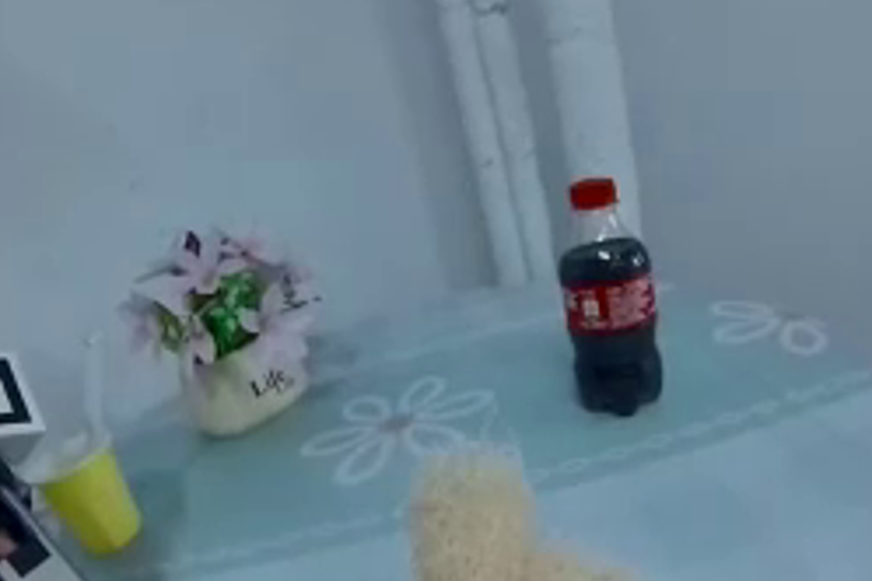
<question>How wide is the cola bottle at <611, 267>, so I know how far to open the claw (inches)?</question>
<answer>The cola bottle at <611, 267> has a width of 2.2 inches.</answer>
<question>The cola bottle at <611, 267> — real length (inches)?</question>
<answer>Measured end to end, the cola bottle at <611, 267> is approximately 6.3 inches.</answer>
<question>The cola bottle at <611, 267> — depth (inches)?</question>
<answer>The cola bottle at <611, 267> appears at a camera distance of 12.6 inches.</answer>
